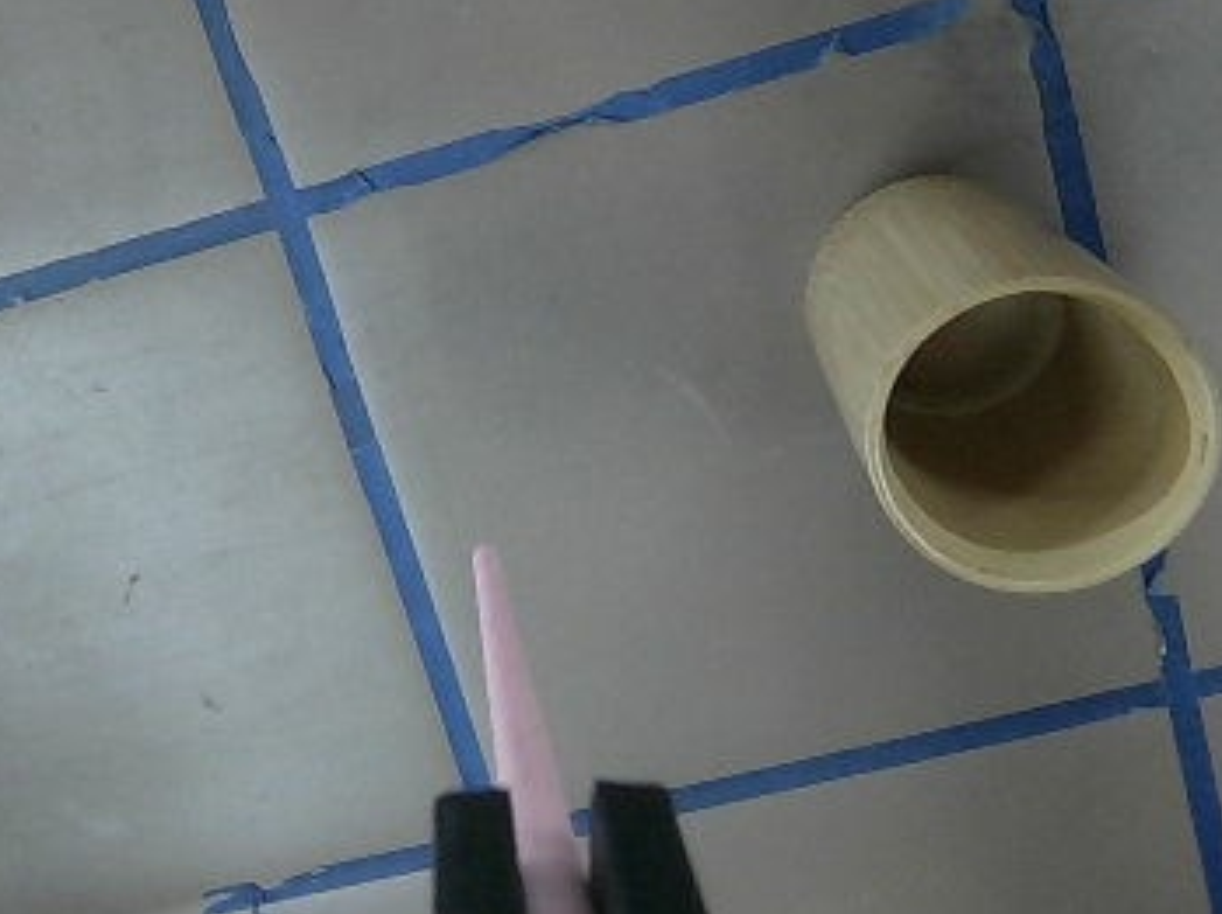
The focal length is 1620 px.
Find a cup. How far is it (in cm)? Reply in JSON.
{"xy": [1034, 425], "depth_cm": 48.1}
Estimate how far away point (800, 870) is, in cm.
57.2
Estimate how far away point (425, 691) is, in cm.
56.7
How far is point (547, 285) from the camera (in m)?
0.524
